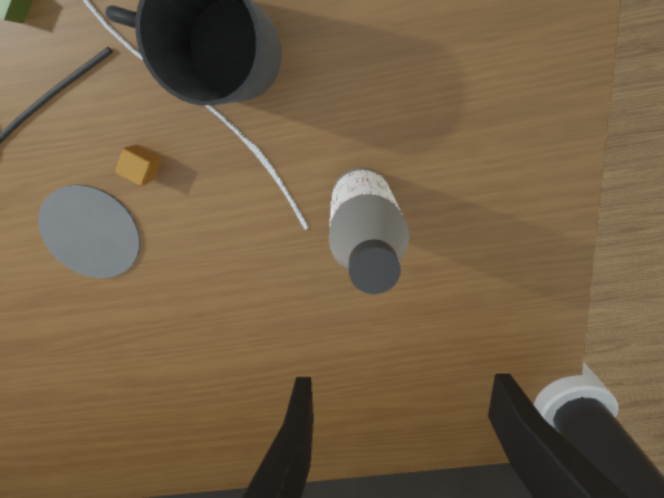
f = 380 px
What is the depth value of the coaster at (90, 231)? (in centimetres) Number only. 39.3
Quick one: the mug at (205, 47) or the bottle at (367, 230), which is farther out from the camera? mug
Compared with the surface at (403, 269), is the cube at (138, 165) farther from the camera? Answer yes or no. no
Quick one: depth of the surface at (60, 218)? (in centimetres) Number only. 38.8
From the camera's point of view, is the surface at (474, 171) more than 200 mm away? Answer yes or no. yes
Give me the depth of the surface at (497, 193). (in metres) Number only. 0.373
